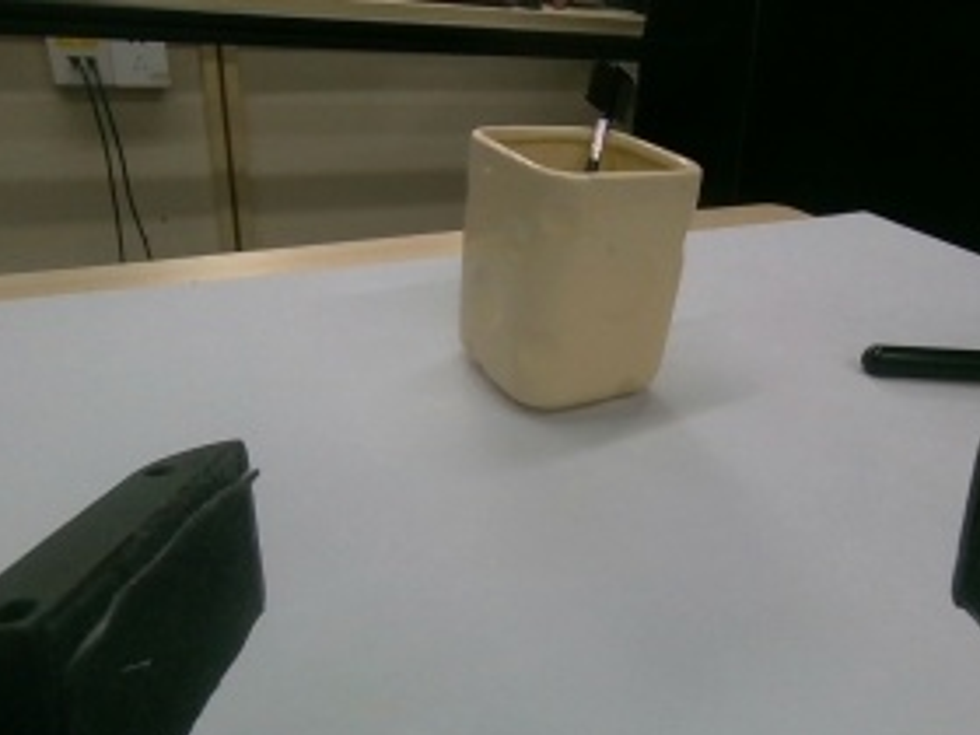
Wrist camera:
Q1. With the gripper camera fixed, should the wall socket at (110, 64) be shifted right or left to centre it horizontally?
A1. right

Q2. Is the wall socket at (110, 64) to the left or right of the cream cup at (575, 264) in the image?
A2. left

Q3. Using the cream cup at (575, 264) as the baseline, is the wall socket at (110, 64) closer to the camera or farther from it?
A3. farther

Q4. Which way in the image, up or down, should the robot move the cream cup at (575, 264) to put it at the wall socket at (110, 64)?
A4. up

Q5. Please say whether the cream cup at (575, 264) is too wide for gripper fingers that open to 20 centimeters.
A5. No

